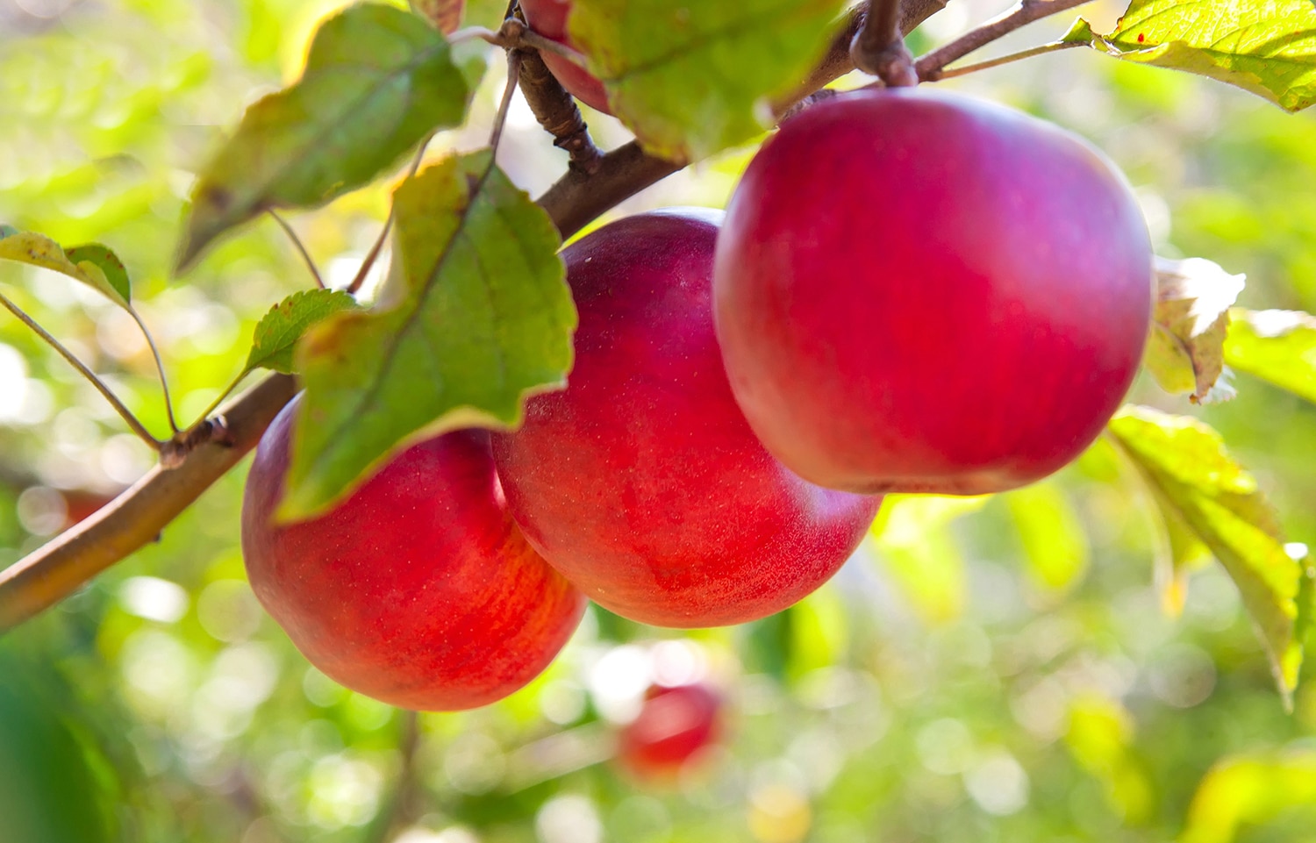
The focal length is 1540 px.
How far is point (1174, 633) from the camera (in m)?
1.24
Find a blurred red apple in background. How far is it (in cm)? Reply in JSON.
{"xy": [671, 730], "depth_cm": 90.5}
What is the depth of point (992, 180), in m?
0.25
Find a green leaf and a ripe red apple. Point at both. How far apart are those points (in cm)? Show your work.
Green leaf: pixel (434, 332), depth: about 25.1 cm
Ripe red apple: pixel (928, 294), depth: about 24.3 cm
Gap in the image plane: about 7.9 cm
Depth gap = 25.1 - 24.3 = 0.8 cm
Straight-line distance = sqrt(gap in the image plane^2 + depth gap^2) = sqrt(7.9^2 + 0.8^2) = 7.9 cm
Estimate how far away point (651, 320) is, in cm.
30.2
